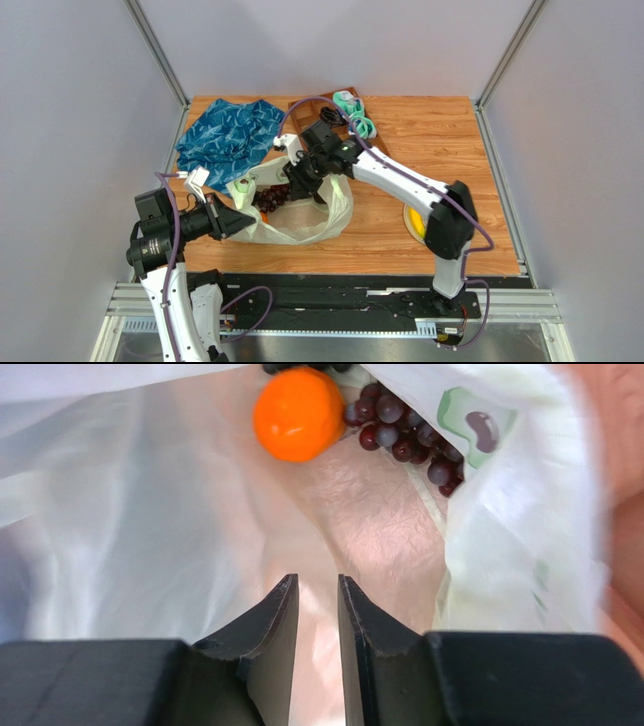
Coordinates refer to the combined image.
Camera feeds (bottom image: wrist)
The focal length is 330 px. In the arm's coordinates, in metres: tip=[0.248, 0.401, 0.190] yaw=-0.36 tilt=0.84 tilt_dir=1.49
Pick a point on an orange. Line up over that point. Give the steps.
Orange: pixel (299, 413)
Going straight down, the gripper lands at: (370, 547)
Error right in the image ~ -0.052 m
Error up in the image ~ 0.116 m
Image right, in the arm's axes = (cos(yaw), sin(yaw)) = (cos(-0.36), sin(-0.36)) = (0.936, -0.352)
Image up, in the arm's axes = (-sin(yaw), cos(yaw)) = (0.352, 0.936)
Move = error right * image right + error up * image up = -0.052 * (0.936, -0.352) + 0.116 * (0.352, 0.936) = (-0.008, 0.127) m
Goal = tip + move = (0.248, 0.401) + (-0.008, 0.127) = (0.240, 0.528) m
Distance to move = sqrt((-0.008)**2 + 0.127**2) = 0.127 m
Lined up before moving (within 0.02 m)? 0.127 >= 0.02, so no
